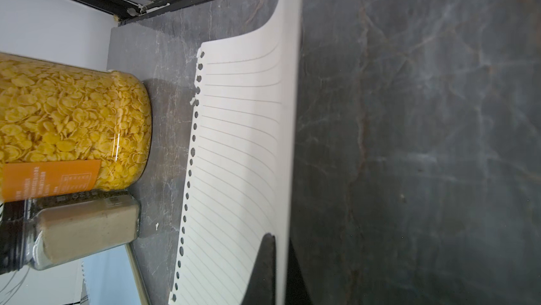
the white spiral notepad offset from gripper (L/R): Left 2.7 cm
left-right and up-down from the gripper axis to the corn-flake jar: Left 19.3 cm, up 1.2 cm
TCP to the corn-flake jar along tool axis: 10.6 cm
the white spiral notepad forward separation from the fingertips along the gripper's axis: 4.2 cm
